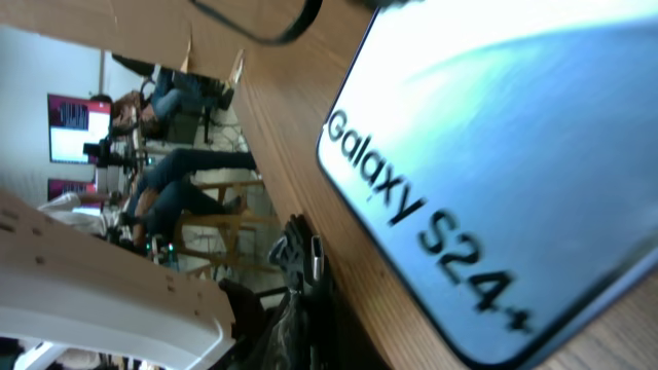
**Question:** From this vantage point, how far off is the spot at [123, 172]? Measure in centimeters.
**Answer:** It's 278.8 centimeters away.

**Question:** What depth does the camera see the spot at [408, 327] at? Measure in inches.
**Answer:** Roughly 12.5 inches.

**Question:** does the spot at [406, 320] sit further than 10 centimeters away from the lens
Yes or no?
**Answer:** yes

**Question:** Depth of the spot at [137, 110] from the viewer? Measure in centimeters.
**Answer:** Approximately 302.9 centimeters.

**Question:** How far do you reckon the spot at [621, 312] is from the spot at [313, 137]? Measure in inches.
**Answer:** Roughly 14.6 inches in a straight line.

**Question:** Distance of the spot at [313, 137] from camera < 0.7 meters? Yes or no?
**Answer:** yes

